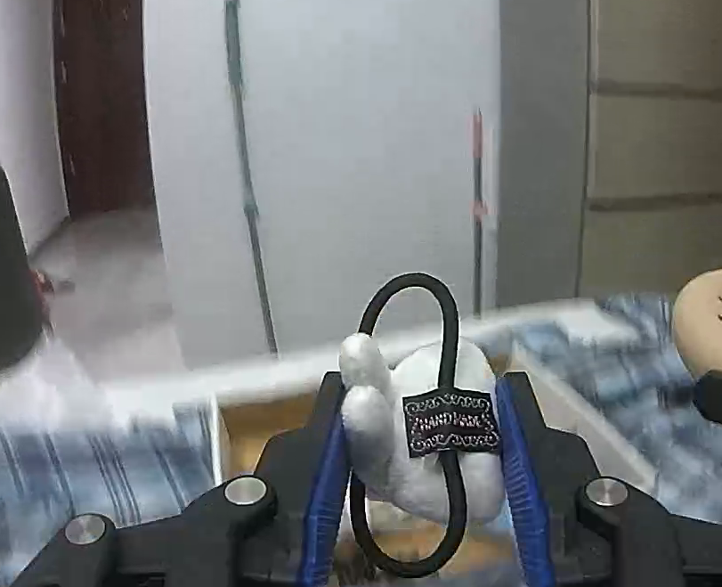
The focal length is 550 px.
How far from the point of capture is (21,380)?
1.224 feet

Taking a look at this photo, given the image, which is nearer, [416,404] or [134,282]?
[416,404]

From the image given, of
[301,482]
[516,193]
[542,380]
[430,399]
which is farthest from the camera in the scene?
[516,193]

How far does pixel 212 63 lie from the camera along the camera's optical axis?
1.25m

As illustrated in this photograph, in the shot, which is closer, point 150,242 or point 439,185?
point 439,185

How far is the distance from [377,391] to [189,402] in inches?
15.17

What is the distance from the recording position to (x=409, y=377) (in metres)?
0.13

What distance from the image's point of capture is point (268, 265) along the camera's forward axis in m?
1.48

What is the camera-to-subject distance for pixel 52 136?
11.193 ft

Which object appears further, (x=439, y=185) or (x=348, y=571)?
(x=439, y=185)

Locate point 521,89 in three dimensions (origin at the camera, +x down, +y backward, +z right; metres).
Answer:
(-0.519, -1.284, 0.403)

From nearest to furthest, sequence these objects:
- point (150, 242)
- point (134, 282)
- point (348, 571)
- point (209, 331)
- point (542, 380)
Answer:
1. point (348, 571)
2. point (542, 380)
3. point (209, 331)
4. point (134, 282)
5. point (150, 242)

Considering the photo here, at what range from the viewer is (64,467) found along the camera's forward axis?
306mm

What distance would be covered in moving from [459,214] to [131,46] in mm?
3071

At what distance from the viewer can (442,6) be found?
1.30 meters

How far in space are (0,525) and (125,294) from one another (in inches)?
98.57

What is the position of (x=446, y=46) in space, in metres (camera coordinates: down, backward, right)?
(-0.659, -1.347, 0.219)

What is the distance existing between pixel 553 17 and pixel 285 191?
2.620 feet

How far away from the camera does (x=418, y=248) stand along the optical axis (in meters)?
1.55

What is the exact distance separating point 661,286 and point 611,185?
317mm

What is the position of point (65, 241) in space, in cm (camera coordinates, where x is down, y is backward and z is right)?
(-30.9, -336.3, -204.4)

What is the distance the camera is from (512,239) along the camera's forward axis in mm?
1480

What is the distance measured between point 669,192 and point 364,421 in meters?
1.22
